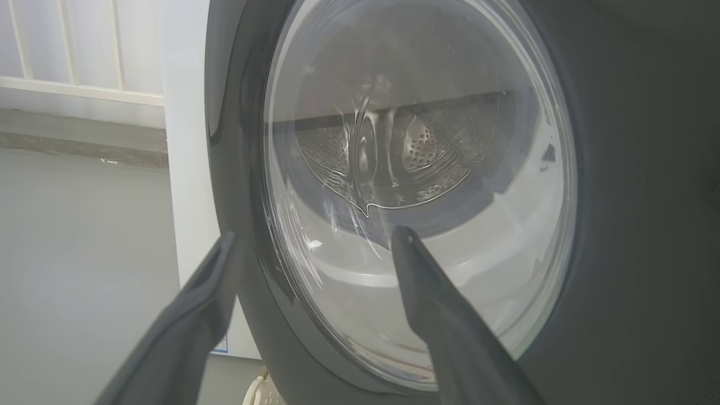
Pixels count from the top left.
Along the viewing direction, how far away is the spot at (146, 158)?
The camera is 124.0 centimeters from the spot at (146, 158).
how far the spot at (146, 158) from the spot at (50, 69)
It comes to 48.4 centimeters.
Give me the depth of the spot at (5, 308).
60.7 centimeters from the camera.
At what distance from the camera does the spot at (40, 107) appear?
About 127.3 centimeters from the camera.
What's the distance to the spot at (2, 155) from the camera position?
I'd estimate 114.4 centimeters.
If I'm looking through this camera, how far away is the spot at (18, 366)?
Somewhere near 52.0 centimeters.
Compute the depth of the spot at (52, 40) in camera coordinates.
Roughly 111.0 centimeters.
